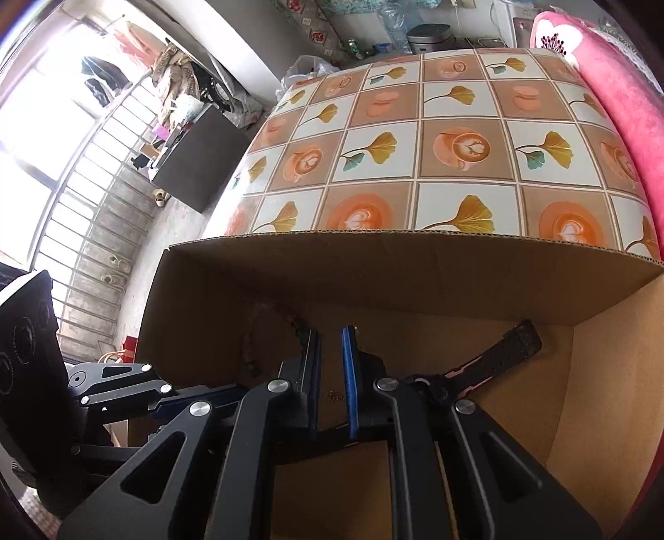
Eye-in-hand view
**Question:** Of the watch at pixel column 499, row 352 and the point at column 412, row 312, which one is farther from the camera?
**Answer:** point at column 412, row 312

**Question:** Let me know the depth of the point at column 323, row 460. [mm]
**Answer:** 169

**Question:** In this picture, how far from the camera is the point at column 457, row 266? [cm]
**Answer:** 9.4

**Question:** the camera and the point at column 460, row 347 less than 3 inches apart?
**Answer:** No.

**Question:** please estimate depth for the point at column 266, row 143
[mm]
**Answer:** 383

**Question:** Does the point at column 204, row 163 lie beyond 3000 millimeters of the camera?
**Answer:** No.

